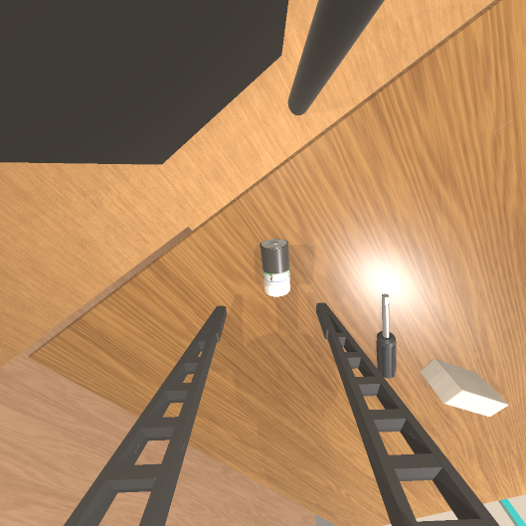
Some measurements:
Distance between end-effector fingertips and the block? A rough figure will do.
27 cm

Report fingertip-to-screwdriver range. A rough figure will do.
17 cm

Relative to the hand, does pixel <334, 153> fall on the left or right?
right

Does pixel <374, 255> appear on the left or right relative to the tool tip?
right

